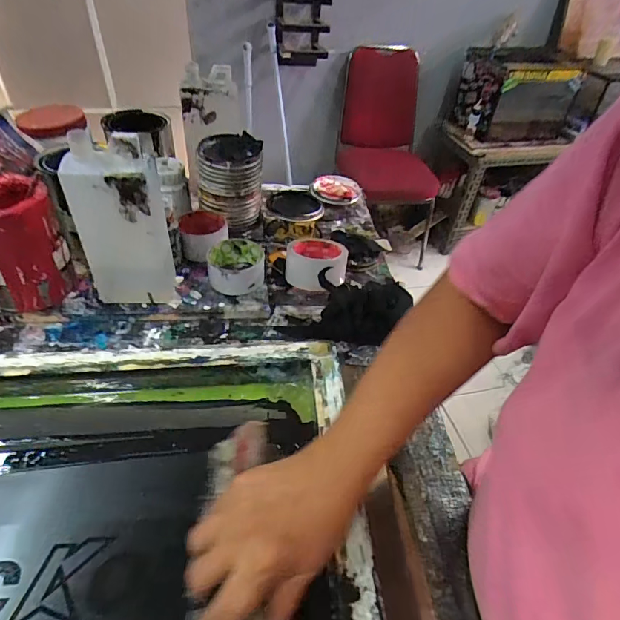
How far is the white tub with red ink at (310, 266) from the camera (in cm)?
65.6
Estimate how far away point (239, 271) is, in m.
0.620
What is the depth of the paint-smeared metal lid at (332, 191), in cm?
89.0
